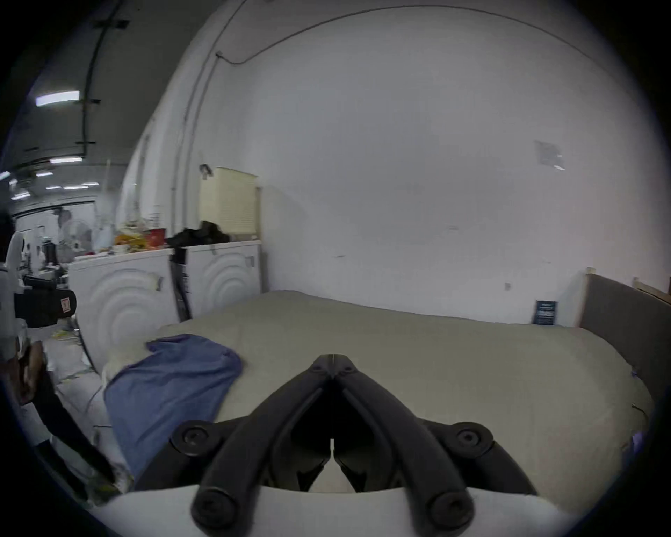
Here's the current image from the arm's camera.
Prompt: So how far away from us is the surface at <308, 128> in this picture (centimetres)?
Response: Close to 117.9 cm.

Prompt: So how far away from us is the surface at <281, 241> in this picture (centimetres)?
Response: Close to 139.7 cm.

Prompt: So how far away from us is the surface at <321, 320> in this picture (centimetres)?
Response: Close to 88.9 cm.

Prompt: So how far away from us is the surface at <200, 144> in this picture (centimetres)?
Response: Close to 143.4 cm.

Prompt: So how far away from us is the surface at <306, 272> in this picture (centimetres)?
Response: Close to 133.9 cm.

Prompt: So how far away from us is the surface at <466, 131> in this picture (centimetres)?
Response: Close to 76.4 cm.

